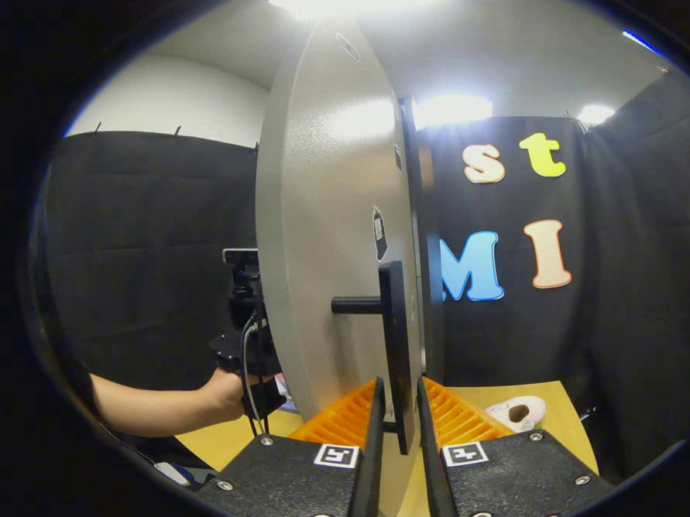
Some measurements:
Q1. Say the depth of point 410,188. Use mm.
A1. 386 mm, roughly.

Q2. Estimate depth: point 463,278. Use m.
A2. I'd estimate 0.854 m.

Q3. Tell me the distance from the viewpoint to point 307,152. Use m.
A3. It's about 0.117 m away.

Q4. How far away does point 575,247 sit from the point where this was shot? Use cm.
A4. The depth is 63.2 cm.

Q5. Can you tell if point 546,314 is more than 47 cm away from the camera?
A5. Yes

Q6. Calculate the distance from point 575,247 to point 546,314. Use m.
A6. Roughly 0.326 m.

